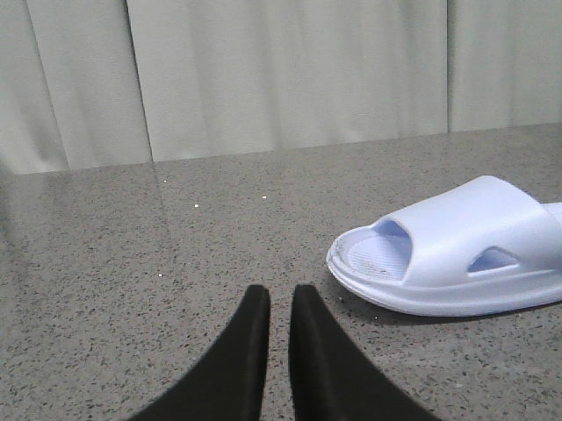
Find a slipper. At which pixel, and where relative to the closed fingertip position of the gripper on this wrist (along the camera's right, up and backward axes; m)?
[457,254], offset (0.100, -0.002, -0.132)

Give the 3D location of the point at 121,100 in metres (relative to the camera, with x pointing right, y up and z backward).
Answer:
(-0.221, 0.128, -0.603)

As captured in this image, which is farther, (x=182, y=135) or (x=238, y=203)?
(x=182, y=135)

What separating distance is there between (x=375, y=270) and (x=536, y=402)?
10.5 centimetres

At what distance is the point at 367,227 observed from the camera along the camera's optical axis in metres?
0.32

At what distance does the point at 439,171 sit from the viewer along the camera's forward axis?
1.614 feet

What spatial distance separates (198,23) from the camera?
56.8cm

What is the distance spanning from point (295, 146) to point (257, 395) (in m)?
0.60

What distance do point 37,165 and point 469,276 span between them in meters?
0.60

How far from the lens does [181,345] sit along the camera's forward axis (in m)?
0.26

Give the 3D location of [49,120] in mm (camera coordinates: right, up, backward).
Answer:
(-322, 101, -606)

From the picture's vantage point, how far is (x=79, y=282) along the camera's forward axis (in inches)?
13.19

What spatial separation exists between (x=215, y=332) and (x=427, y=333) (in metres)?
0.12

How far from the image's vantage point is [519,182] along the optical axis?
0.44 meters

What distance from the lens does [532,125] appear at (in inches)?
25.14

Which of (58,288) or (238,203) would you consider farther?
(238,203)

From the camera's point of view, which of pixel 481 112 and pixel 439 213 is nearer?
pixel 439 213

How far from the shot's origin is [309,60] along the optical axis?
619 millimetres
